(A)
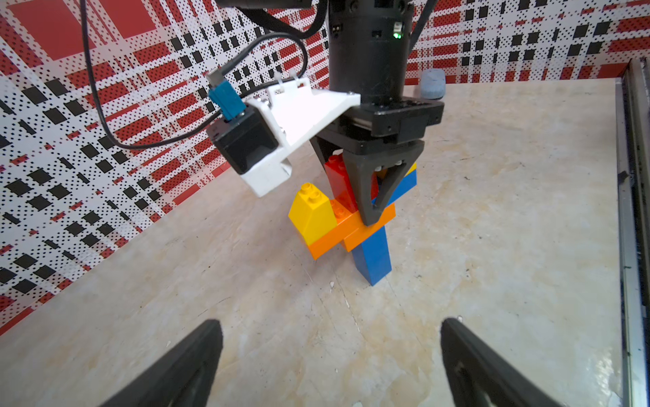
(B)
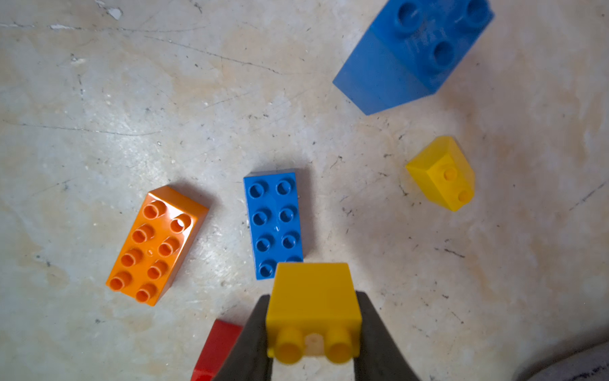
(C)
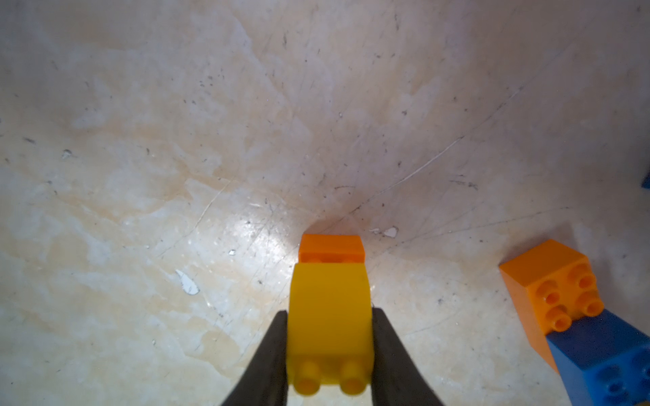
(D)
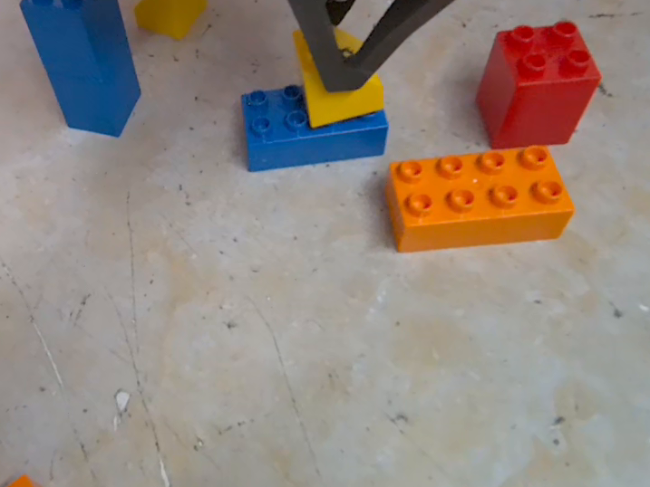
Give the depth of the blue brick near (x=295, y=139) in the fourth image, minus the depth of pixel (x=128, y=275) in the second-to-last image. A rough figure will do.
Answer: 15 cm.
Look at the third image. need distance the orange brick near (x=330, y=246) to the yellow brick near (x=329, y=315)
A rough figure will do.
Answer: Approx. 3 cm.
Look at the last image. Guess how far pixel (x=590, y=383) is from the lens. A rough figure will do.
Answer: Approx. 25 cm.
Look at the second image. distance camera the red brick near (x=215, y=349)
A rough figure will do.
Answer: Approx. 15 cm.
